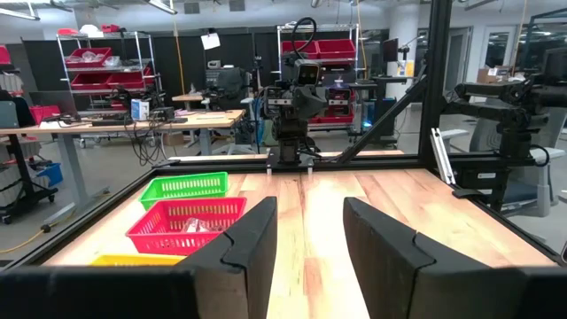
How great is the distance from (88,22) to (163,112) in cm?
385.1

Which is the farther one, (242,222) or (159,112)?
(159,112)

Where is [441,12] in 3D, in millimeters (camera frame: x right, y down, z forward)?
(352, -337, 642)

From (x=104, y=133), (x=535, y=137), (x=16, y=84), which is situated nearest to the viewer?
(x=535, y=137)

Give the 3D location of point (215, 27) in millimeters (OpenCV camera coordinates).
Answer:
(-1130, -2163, 4602)

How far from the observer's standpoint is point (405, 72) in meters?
3.83

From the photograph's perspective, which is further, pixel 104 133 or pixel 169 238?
pixel 104 133

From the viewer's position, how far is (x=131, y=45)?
4.73 meters

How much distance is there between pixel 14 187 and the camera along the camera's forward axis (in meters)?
2.42

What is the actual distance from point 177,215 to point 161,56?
5097 mm

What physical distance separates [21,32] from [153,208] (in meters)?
6.13

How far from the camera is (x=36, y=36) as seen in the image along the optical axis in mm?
4593

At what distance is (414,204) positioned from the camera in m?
0.56

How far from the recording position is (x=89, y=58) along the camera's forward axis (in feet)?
15.23

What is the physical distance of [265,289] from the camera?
0.274 ft

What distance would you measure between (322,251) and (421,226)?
0.18 metres

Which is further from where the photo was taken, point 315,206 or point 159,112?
point 159,112

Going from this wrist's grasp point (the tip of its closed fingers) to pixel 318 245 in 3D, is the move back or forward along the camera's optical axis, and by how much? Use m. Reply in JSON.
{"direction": "forward", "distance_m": 0.331}

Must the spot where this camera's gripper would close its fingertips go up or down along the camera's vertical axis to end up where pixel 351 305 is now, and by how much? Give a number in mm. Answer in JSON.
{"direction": "down", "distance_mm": 143}

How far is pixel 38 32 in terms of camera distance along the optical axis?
15.012 feet

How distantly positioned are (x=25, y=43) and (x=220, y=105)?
3.84m

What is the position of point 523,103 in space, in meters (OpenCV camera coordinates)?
(0.581, -0.144, 0.695)

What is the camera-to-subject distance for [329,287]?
0.35 metres

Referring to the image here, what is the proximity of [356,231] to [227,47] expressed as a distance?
5051 millimetres

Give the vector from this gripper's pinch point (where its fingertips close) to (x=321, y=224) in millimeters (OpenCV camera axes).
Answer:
(51, 90, 390)

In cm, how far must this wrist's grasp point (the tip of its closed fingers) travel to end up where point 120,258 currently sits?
31.9

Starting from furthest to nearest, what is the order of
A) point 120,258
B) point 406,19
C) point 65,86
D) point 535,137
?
point 65,86 → point 406,19 → point 535,137 → point 120,258
